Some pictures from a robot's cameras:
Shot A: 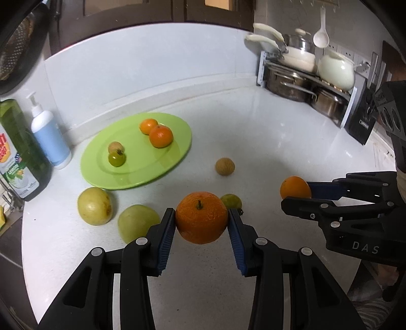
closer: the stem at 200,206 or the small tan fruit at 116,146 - The stem
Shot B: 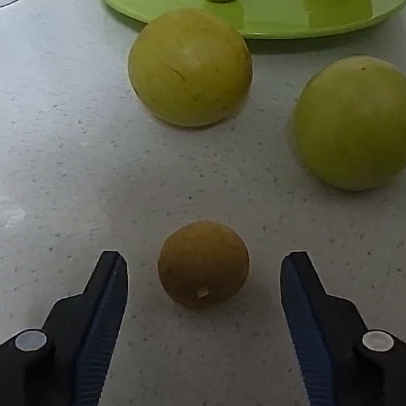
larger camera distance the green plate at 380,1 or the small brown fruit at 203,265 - The green plate
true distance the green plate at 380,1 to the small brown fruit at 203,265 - 7.7 inches
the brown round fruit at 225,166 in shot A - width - 1.1 inches
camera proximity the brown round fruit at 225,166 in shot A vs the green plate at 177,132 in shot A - The brown round fruit
